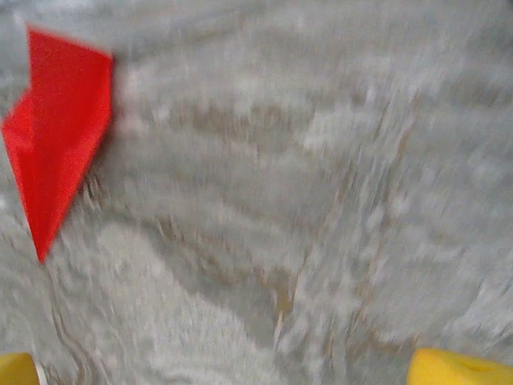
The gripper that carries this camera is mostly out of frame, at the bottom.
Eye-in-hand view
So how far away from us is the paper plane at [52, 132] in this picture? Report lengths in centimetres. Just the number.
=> 32.2
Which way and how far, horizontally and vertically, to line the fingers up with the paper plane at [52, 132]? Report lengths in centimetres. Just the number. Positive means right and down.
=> [-14.4, -0.8]
